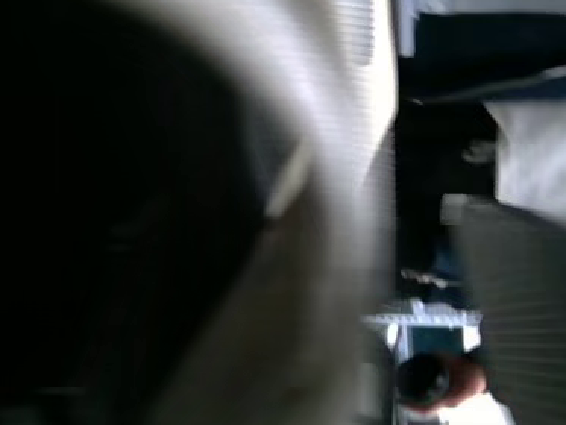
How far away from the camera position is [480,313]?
8.6cm

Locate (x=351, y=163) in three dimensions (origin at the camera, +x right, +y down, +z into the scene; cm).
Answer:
(0.9, -0.6, 7.6)

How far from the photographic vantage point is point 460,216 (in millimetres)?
96

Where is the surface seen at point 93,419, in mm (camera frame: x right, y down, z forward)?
(-20, 21, 63)

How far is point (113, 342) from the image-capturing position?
0.067 meters

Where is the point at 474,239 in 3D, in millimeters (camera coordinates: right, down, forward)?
(29, 4, 91)

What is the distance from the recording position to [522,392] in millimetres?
74

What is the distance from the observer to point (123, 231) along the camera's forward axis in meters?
0.081

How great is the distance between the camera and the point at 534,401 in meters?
0.071

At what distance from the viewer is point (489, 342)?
83 mm

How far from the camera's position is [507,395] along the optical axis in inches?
3.03

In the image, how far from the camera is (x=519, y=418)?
0.074 metres
